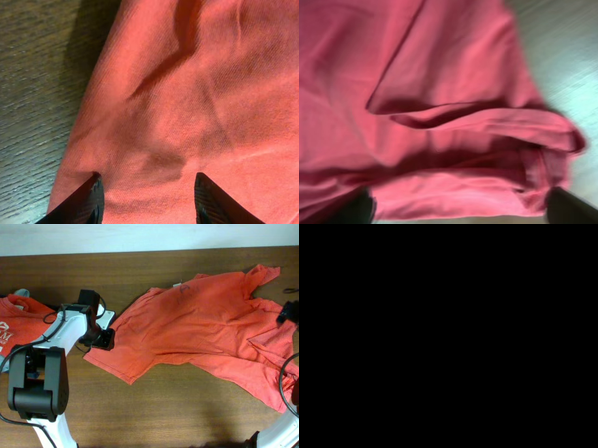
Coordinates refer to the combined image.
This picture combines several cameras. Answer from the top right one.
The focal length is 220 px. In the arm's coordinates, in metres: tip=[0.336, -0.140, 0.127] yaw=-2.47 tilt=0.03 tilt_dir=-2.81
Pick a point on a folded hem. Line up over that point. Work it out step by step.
Folded hem: at (475, 124)
Where the gripper would land: (455, 93)
Gap right in the picture ≈ 0.020 m
Gap up in the picture ≈ -0.035 m
Picture right, in the arm's axes = (cos(yaw), sin(yaw)) = (cos(-2.47), sin(-2.47)) = (-0.783, -0.622)
Picture up, in the arm's axes = (-sin(yaw), cos(yaw)) = (0.622, -0.783)
Move = gap right × picture right + gap up × picture up = 0.020 × (-0.783, -0.622) + (-0.035) × (0.622, -0.783) = (-0.037, 0.015) m
Target = tip + move = (0.336, -0.140) + (-0.037, 0.015) = (0.299, -0.125) m
Length of the move = √((-0.037)² + 0.015²) = 0.040 m
Lined up to begin with (within 0.02 m)? 0.040 ≥ 0.02, so no
